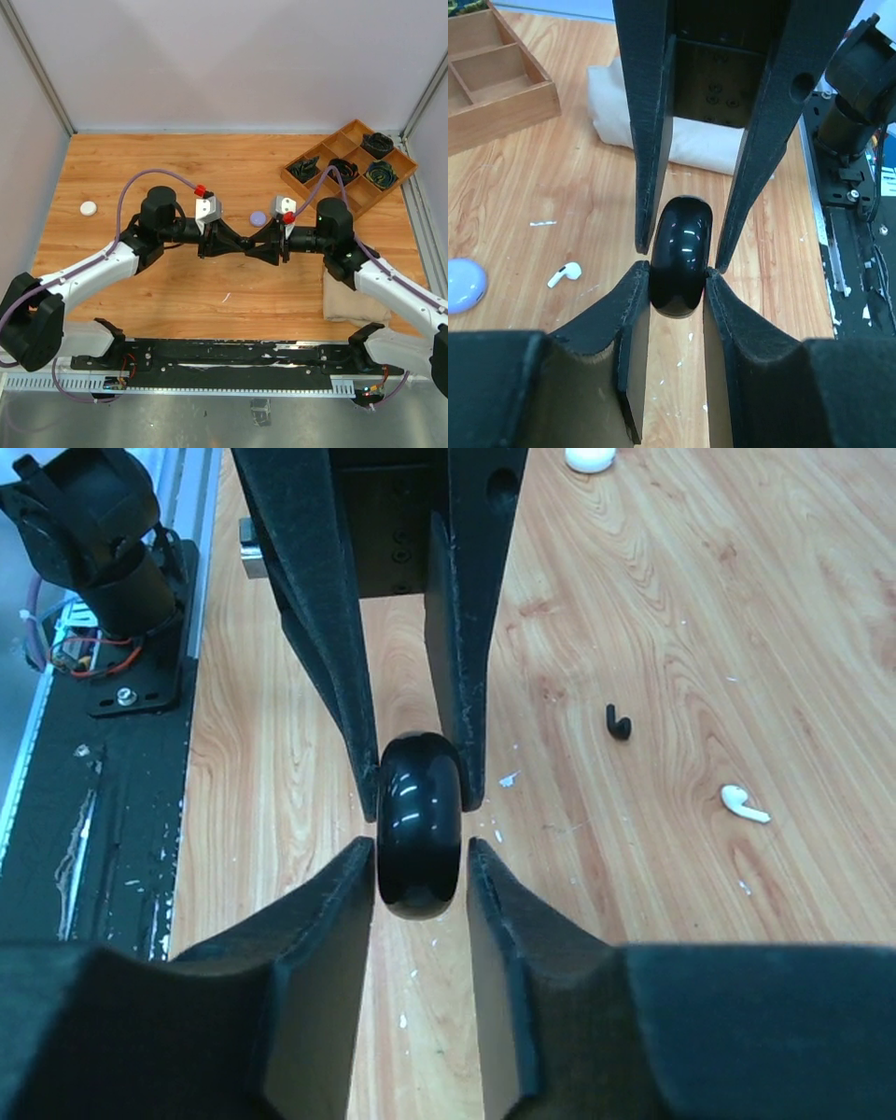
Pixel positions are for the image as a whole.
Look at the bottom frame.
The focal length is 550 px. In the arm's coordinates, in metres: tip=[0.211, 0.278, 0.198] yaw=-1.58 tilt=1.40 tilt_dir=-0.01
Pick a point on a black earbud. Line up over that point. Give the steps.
Black earbud: pixel (622, 726)
Where the gripper would land: (420, 852)
Offset right in the picture ≈ 0.127 m
Offset up in the picture ≈ 0.167 m
Picture right, in the arm's axes = (cos(yaw), sin(yaw)) = (cos(-1.58), sin(-1.58)) = (-0.009, -1.000)
Picture up, in the arm's axes = (-sin(yaw), cos(yaw)) = (1.000, -0.009)
Move = offset right × picture right + offset up × picture up = 0.127 × (-0.009, -1.000) + 0.167 × (1.000, -0.009) = (0.166, -0.129) m
Goal = tip + move = (0.211, 0.278) + (0.166, -0.129) = (0.377, 0.149) m
Distance to move = √(0.166² + (-0.129)²) = 0.210 m
Lined up before the move (within 0.02 m)? 0.210 ≥ 0.02, so no
